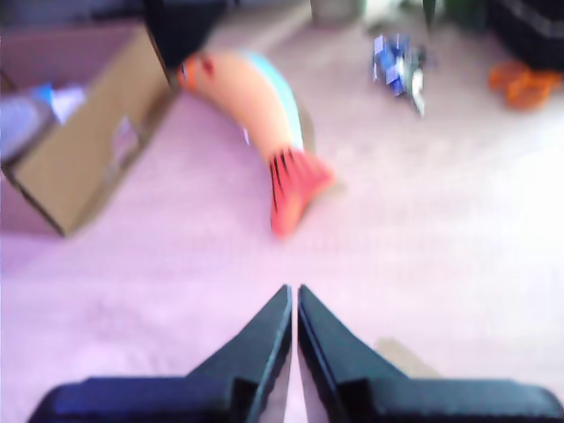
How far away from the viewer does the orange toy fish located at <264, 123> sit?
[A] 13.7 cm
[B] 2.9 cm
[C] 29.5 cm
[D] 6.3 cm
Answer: C
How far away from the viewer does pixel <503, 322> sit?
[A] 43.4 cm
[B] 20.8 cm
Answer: B
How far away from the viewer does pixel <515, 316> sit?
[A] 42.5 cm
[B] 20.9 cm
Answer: B
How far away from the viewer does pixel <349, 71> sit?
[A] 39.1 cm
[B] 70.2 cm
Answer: A
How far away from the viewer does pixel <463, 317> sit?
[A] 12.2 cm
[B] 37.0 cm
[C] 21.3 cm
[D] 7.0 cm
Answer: C
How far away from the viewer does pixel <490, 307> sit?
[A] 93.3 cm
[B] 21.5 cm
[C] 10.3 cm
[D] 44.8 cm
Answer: B
